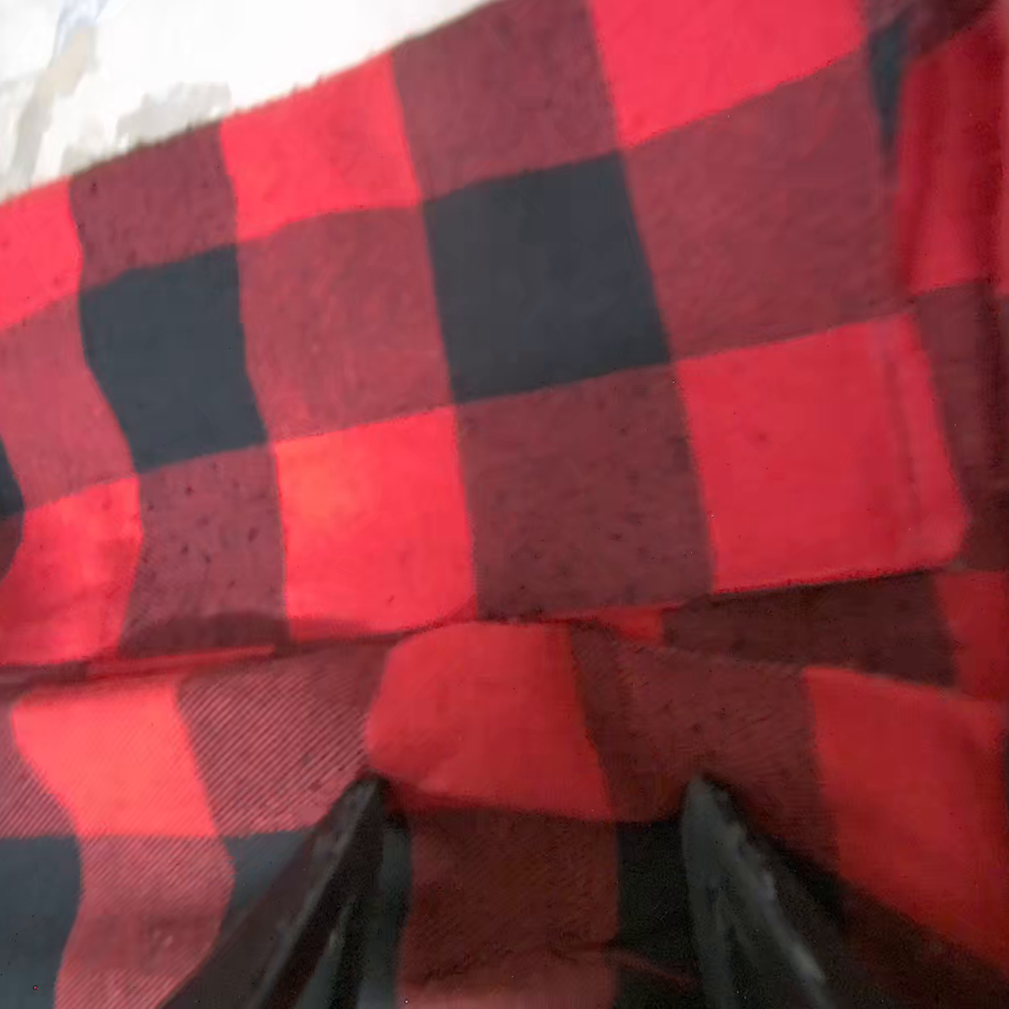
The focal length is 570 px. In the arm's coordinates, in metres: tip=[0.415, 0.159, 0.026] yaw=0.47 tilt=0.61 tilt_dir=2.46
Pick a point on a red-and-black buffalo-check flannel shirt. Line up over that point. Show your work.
Red-and-black buffalo-check flannel shirt: pixel (546, 429)
Spot straight below the gripper: (528, 822)
Offset right in the picture ≈ 0.003 m
Offset up in the picture ≈ 0.063 m
Picture right, in the arm's axes = (cos(yaw), sin(yaw)) = (cos(0.47), sin(0.47)) = (0.892, 0.453)
Picture up, in the arm's axes = (-sin(yaw), cos(yaw)) = (-0.453, 0.892)
Move = offset right * picture right + offset up * picture up = 0.003 * (0.892, 0.453) + 0.063 * (-0.453, 0.892) = (-0.026, 0.058) m
New position = tip + move = (0.415, 0.159) + (-0.026, 0.058) = (0.389, 0.217) m
Length of the move = sqrt((-0.026)^2 + 0.058^2) = 0.064 m
Lined up to begin with (within 0.02 m)? 0.064 >= 0.02, so no
